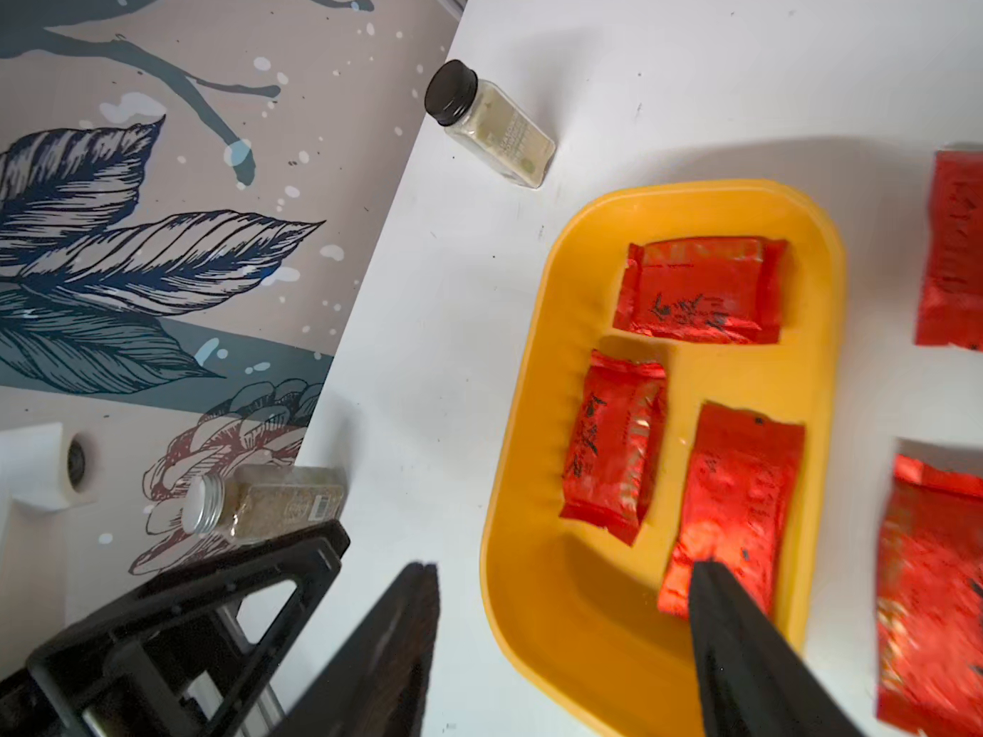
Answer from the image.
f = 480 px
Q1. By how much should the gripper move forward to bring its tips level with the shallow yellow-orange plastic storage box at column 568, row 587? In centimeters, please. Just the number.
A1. 12.9

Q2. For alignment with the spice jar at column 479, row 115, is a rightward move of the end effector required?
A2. no

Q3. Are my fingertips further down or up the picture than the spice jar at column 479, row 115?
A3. down

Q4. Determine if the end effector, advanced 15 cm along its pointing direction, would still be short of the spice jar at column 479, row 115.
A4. yes

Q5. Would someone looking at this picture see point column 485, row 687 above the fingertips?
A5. no

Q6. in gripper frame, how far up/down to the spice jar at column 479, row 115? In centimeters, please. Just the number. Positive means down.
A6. -5.1

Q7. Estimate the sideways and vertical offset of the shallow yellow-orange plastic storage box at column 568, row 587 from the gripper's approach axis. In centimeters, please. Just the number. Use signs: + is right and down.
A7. 0.5, 18.3

